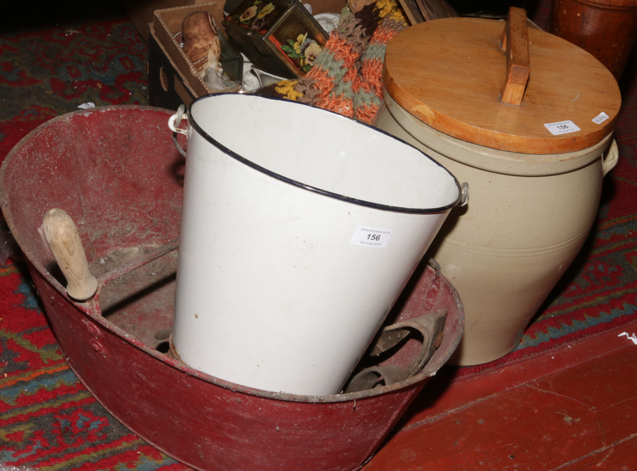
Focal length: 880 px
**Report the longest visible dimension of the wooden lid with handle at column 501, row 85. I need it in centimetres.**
28.9 centimetres

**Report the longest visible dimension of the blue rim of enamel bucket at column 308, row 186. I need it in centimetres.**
27.3 centimetres

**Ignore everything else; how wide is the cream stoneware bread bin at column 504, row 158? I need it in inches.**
11.4 inches

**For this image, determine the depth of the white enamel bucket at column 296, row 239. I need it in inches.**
34.2 inches

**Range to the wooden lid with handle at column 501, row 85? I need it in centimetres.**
107.8 centimetres

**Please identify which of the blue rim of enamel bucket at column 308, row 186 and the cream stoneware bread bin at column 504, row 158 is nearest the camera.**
the blue rim of enamel bucket

